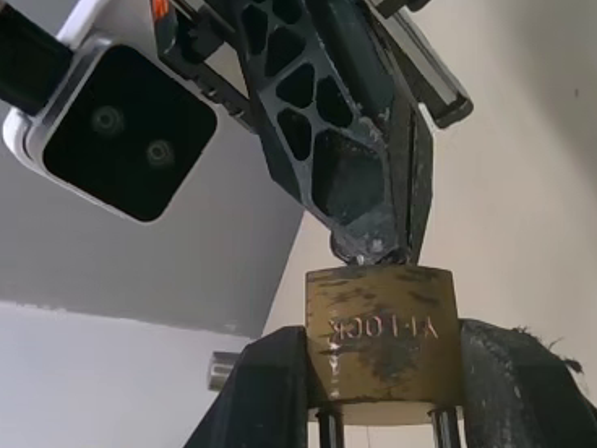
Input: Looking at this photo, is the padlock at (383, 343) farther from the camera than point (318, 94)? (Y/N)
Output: N.
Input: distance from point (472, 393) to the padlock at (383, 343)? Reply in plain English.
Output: The vector from point (472, 393) to the padlock at (383, 343) has a length of 1.4 cm.
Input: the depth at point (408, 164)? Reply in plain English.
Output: The depth of point (408, 164) is 11.1 cm.
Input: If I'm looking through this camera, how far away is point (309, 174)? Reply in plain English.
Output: The range from the camera to point (309, 174) is 11.5 cm.
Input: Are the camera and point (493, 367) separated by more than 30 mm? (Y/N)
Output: Y.
